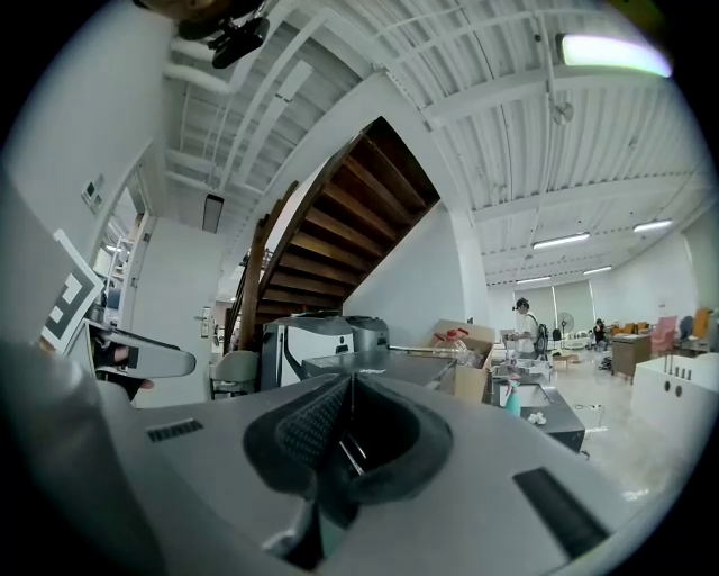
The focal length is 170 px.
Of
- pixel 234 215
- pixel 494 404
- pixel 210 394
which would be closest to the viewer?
pixel 494 404

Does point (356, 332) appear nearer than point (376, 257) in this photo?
Yes

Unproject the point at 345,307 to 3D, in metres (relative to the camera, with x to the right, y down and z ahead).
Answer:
(-0.142, 0.241, 2.607)

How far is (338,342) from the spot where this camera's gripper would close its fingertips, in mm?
1101

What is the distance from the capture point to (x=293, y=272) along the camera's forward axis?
6.424ft

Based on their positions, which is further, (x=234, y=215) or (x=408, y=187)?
(x=234, y=215)

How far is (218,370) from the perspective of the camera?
3.519 ft

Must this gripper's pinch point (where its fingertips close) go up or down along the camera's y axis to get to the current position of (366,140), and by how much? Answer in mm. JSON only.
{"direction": "up", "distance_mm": 1224}

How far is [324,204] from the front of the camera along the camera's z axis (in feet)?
4.674

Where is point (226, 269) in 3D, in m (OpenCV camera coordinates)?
(-3.658, -0.650, 4.149)

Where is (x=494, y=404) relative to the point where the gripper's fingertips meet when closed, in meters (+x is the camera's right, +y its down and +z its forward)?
(0.785, 0.570, 0.569)

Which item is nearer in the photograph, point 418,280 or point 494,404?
point 494,404

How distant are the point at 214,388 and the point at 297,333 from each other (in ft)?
3.342

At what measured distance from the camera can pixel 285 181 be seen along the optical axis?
55.69 inches

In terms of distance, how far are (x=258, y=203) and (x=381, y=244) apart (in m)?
1.668

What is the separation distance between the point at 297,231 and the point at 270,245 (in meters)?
0.837

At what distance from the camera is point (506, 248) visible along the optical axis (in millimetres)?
3007

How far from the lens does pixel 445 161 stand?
1.139 m

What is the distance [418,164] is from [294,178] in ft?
3.946

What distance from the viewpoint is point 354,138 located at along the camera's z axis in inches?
39.21

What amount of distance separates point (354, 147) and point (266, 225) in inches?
50.99

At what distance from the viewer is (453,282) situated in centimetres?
167.5

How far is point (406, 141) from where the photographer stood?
1.010 m

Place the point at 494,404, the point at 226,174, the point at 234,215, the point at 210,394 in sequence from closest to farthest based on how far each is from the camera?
1. the point at 494,404
2. the point at 226,174
3. the point at 210,394
4. the point at 234,215

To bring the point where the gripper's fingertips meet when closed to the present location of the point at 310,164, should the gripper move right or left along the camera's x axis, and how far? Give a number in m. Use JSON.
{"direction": "left", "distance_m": 0.375}

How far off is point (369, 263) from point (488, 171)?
1876mm

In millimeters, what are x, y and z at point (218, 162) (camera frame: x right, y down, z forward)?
(-1306, -1245, 1121)
